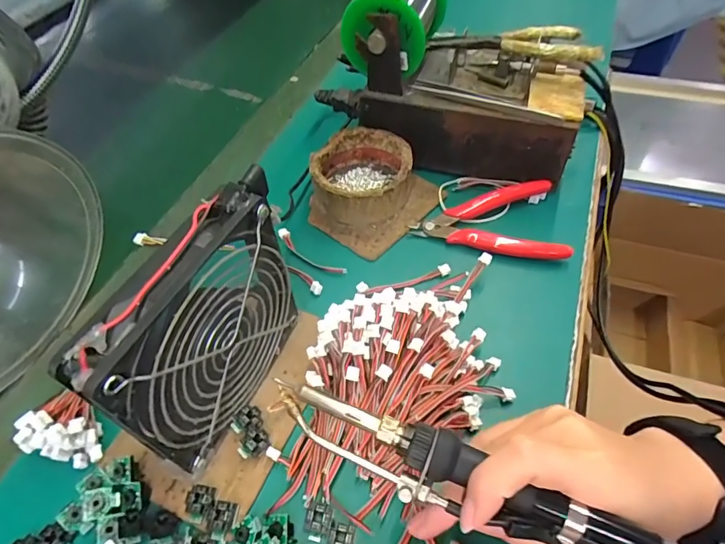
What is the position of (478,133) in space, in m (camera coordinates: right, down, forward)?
(0.097, -0.116, 0.377)

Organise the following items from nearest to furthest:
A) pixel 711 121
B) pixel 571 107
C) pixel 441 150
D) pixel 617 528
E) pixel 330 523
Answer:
pixel 617 528 < pixel 330 523 < pixel 571 107 < pixel 441 150 < pixel 711 121

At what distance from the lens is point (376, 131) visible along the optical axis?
0.40 metres

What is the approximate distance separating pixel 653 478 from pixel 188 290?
0.23 metres

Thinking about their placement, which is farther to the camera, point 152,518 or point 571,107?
point 571,107

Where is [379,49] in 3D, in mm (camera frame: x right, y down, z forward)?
(13, -173, 353)

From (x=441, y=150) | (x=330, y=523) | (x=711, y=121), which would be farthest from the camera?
(x=711, y=121)

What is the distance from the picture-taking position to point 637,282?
1.11m

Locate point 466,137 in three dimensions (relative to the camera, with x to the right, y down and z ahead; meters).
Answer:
(0.089, -0.114, 0.384)

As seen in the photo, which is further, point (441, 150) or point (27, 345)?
point (441, 150)

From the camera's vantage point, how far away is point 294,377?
30.0cm

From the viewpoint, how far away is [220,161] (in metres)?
0.44

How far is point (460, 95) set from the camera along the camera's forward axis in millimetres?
370

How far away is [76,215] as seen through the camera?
1.017 feet

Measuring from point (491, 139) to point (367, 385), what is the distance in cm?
23.2

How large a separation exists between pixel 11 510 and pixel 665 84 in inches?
59.30

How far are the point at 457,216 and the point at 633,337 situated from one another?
1.01m

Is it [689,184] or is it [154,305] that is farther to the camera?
[689,184]

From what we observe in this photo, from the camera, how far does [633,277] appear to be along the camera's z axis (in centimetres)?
111.7

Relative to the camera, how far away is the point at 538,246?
1.145 feet

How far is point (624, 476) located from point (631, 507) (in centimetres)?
1.3

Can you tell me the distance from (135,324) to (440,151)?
0.30 metres

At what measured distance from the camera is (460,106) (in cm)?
36.8
